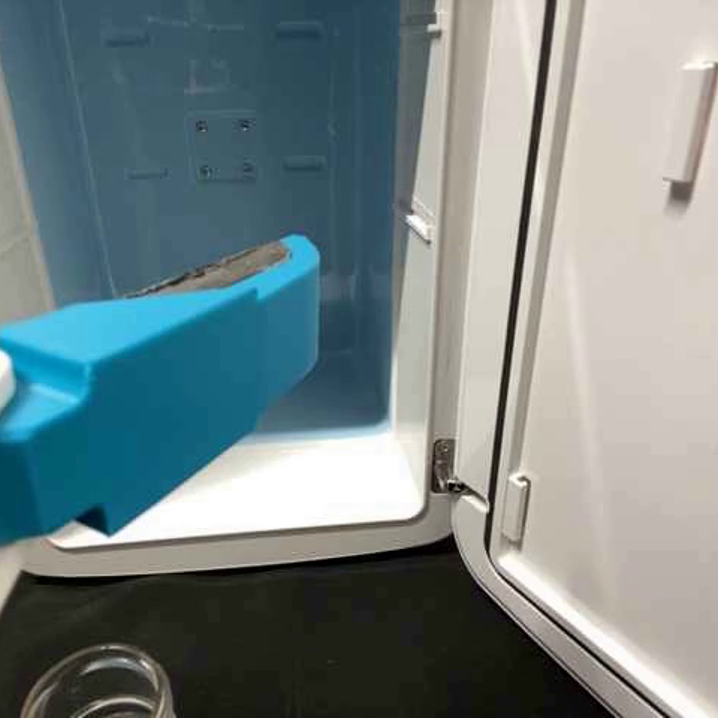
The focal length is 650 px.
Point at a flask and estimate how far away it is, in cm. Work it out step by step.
Pixel: (103, 684)
Opposite edges: (38, 680), (168, 680)
Apparent size = 168 - 38 = 130 px
True size ≈ 5.6 cm
Depth = focal length · true size / apparent size = 650 · 5.6 / 130 = 28.0 cm
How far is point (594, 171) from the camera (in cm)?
23.0
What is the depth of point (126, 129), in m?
0.42
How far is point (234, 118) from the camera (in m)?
0.42
